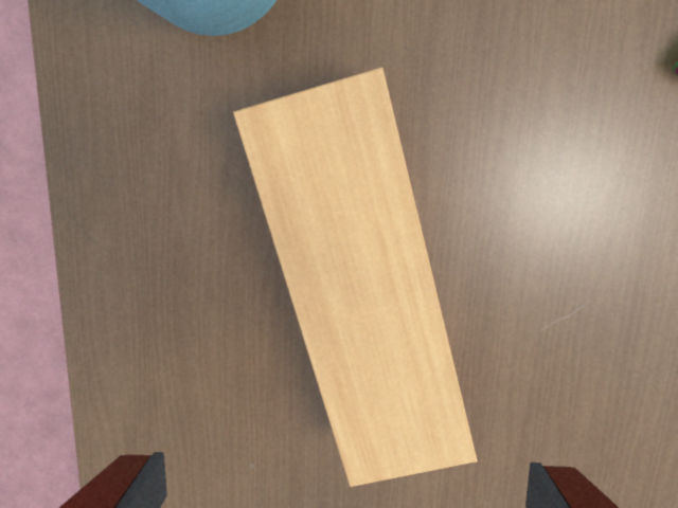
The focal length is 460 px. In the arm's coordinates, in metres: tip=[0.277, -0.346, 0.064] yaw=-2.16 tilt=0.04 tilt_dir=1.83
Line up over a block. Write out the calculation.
Block: at (359, 275)
Where the gripper would land: (354, 313)
Offset right in the picture ≈ 0.001 m
Offset up in the picture ≈ 0.016 m
Picture right, in the arm's axes = (cos(yaw), sin(yaw)) = (cos(-2.16), sin(-2.16)) = (-0.556, -0.831)
Picture up, in the arm's axes = (-sin(yaw), cos(yaw)) = (0.831, -0.556)
Move = offset right × picture right + offset up × picture up = 0.001 × (-0.556, -0.831) + 0.016 × (0.831, -0.556) = (0.013, -0.010) m
Target = tip + move = (0.277, -0.346) + (0.013, -0.010) = (0.290, -0.356) m
Distance to move = √(0.013² + (-0.010)²) = 0.016 m
Lined up already (within 0.02 m)? 0.016 < 0.02, so yes
